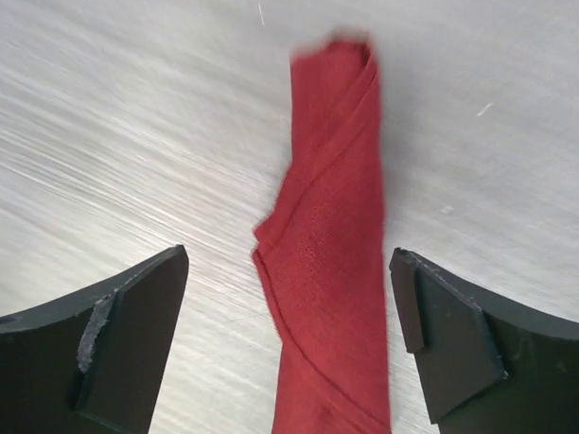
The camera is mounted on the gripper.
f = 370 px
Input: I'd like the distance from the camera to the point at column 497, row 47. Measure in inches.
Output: About 8.5 in.
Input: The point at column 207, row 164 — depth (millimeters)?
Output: About 261 mm.
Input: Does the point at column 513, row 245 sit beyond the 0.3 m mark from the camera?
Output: Nope.
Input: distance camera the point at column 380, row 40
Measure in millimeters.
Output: About 229 mm.
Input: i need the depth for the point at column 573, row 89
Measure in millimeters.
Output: About 210 mm.
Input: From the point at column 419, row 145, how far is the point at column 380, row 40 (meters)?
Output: About 0.070 m.
